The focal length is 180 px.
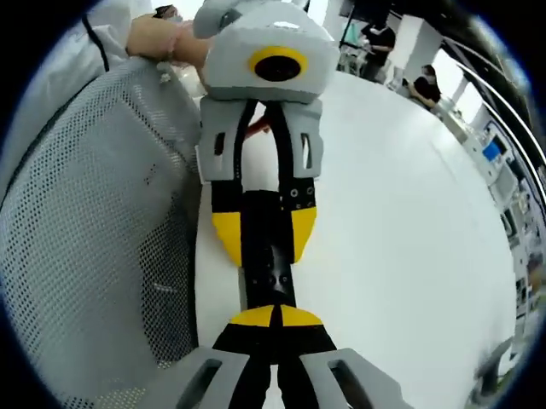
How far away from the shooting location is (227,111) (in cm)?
10.6

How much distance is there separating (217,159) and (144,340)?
0.167 m

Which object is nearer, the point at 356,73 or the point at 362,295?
the point at 362,295

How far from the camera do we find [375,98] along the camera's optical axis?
1.380 ft

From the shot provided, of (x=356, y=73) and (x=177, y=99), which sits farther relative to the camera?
(x=356, y=73)

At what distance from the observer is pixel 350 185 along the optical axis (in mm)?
208

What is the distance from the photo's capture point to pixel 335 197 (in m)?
0.196

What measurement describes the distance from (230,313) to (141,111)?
244 mm

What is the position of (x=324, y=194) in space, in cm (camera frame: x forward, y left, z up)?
(19.5, -5.7, 2.7)

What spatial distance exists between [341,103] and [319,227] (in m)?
0.336

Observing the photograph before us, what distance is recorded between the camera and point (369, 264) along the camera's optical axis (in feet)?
0.529

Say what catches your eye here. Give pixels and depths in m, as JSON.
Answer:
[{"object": "bench", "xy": [401, 239], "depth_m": 0.180}, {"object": "remote control", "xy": [271, 277], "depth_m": 0.132}]

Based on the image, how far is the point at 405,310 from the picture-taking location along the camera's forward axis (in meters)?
0.138

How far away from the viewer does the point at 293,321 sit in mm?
82

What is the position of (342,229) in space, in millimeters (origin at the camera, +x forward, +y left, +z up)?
(177, -71, -12)

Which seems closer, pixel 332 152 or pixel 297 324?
pixel 297 324

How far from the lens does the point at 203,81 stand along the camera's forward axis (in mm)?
75

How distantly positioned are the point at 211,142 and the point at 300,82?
0.231ft
